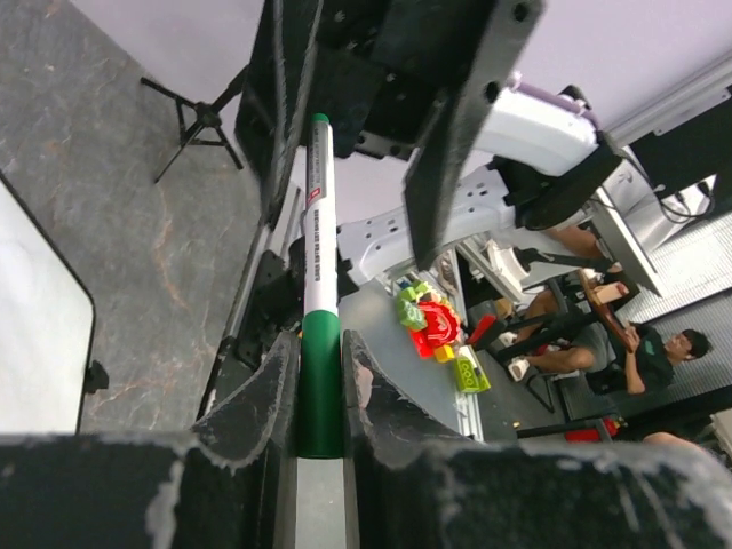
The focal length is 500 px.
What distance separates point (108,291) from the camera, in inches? 19 inches or so.
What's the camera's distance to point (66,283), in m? Depth: 0.38 metres.
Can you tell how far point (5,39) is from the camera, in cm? It's roughly 52 centimetres from the lens.
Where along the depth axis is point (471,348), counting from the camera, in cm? About 114 centimetres.
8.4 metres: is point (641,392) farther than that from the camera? no
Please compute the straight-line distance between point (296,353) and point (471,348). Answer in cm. Around 106 centimetres, point to point.
